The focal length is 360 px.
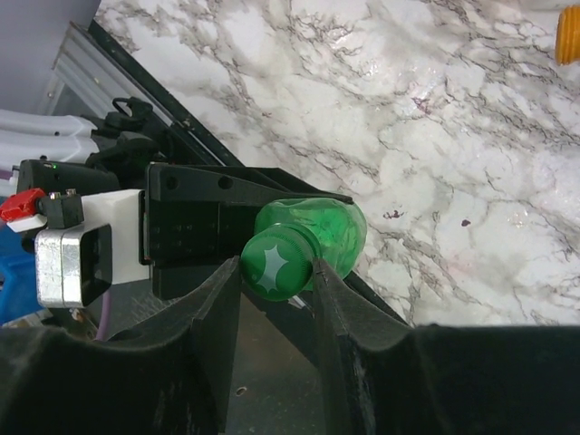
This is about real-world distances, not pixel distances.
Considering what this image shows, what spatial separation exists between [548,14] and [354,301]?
0.426m

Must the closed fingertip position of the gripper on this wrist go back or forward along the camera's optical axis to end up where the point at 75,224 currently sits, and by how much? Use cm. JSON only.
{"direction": "forward", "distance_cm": 4.1}

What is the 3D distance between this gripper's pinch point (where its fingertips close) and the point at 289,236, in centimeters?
1.4

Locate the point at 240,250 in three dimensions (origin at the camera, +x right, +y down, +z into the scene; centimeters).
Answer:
(-3.6, 2.1, 24.5)

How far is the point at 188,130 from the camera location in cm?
55.3

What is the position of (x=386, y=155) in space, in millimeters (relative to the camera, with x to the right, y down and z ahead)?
(116, -80, 438)

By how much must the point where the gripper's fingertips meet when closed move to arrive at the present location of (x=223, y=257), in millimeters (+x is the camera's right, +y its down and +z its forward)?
(-41, 6, 91)

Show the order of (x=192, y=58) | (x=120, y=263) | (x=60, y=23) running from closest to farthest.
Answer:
1. (x=120, y=263)
2. (x=192, y=58)
3. (x=60, y=23)

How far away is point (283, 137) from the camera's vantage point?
48.9cm

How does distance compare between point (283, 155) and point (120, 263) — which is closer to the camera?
point (120, 263)

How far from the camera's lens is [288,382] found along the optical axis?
53.3 cm

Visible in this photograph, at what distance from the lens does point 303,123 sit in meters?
0.476

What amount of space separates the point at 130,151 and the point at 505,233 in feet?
1.335

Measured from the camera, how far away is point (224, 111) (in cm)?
52.0

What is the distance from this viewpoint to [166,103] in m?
0.563

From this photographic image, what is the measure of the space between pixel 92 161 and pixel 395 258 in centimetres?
35.1

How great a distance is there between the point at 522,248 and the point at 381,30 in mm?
301

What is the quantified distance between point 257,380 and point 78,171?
16.69 inches

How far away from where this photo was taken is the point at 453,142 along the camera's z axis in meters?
0.407

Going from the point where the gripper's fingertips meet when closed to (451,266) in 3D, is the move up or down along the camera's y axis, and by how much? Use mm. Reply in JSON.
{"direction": "down", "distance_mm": 37}

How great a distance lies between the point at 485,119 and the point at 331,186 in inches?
7.63

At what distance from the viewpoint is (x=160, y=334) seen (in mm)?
73

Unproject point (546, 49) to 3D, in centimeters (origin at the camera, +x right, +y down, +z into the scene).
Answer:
(26.2, -17.6, 36.2)

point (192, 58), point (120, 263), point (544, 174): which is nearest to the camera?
point (120, 263)

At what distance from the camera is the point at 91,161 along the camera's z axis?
1.023 ft

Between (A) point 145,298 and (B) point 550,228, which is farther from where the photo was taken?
(A) point 145,298

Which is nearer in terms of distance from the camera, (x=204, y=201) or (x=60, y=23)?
(x=204, y=201)
